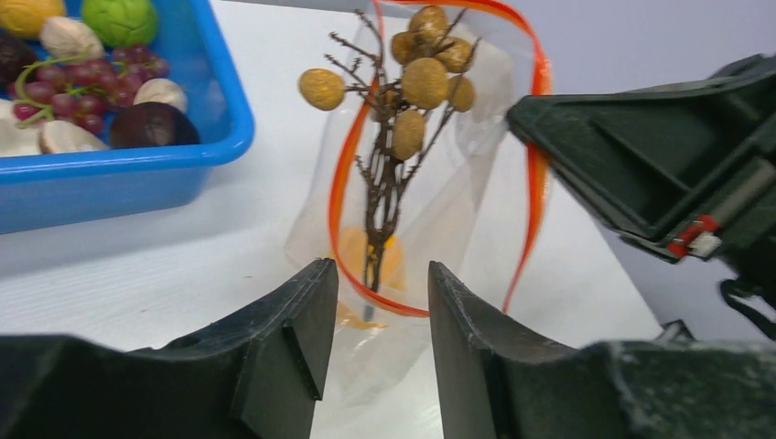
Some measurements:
hmm, the blue plastic bin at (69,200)... left of my hand or right? Answer in a sentence.
Answer: It's left for the blue plastic bin.
How far are the tips of the gripper jaws from the bag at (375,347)? Tell me briefly.
Answer: About 0.289 metres.
What's the approach distance from the fingertips to the blue plastic bin? Tell me briefly.
Answer: Close to 0.119 metres.
